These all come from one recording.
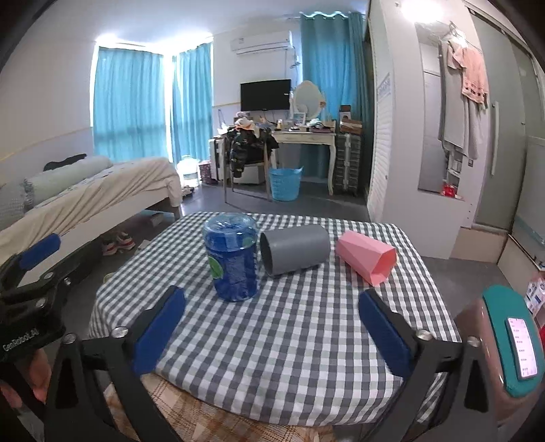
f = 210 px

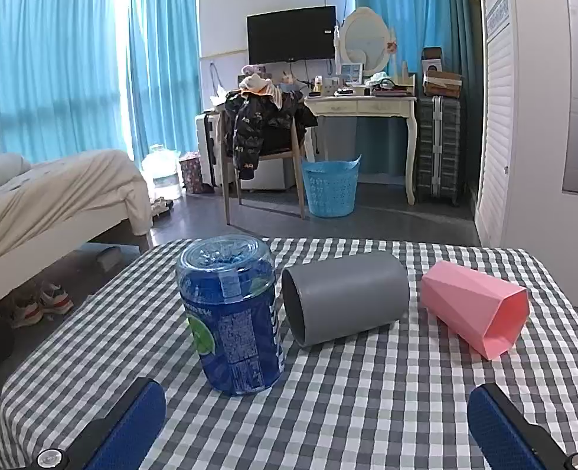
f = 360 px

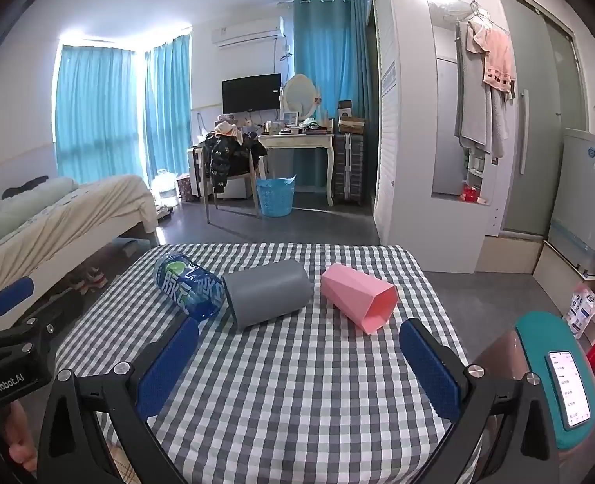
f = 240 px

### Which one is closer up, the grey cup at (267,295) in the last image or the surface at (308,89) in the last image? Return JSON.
{"value": "grey cup at (267,295) in the last image"}

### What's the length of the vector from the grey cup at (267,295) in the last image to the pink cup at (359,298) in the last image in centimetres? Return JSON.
{"value_cm": 10.9}

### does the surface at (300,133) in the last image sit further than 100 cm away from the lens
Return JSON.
{"value": true}

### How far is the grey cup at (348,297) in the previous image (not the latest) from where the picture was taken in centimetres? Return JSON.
{"value_cm": 29.4}

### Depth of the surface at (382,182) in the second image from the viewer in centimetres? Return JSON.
{"value_cm": 274.9}

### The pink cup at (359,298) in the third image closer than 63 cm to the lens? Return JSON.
{"value": true}

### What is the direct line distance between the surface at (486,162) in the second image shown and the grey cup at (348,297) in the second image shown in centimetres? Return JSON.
{"value_cm": 175.8}

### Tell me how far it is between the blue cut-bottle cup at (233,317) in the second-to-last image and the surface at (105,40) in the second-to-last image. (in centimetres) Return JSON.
{"value_cm": 395.8}

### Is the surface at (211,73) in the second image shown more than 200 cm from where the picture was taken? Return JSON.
{"value": true}

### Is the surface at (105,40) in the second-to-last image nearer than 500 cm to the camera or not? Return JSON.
{"value": true}

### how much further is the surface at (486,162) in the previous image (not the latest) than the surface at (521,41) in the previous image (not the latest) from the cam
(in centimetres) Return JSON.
{"value_cm": 81.7}

